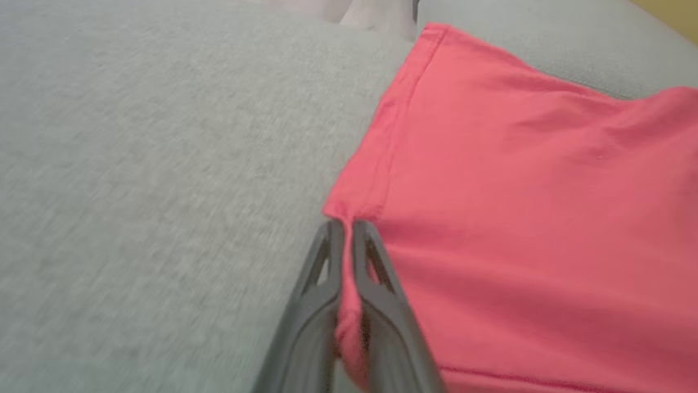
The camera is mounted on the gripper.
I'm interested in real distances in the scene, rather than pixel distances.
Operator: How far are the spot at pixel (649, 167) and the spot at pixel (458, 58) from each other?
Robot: The real-world distance between the spot at pixel (649, 167) and the spot at pixel (458, 58) is approximately 14.1 cm.
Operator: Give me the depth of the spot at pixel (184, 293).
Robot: The camera sees the spot at pixel (184, 293) at a depth of 12.9 cm.
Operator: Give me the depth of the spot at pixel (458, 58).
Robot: In camera coordinates, the spot at pixel (458, 58) has a depth of 29.0 cm.
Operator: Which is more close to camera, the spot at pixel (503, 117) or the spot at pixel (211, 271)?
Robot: Of the spot at pixel (211, 271) and the spot at pixel (503, 117), the one nearer the lens is the spot at pixel (211, 271).
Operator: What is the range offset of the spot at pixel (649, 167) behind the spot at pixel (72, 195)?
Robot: The front-to-back separation from the spot at pixel (72, 195) back to the spot at pixel (649, 167) is 6.4 cm.
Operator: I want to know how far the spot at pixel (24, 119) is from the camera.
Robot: From the lens, the spot at pixel (24, 119) is about 17.3 cm away.
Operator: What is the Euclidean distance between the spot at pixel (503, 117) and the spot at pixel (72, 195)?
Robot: The segment joining the spot at pixel (503, 117) and the spot at pixel (72, 195) has a length of 21.3 cm.
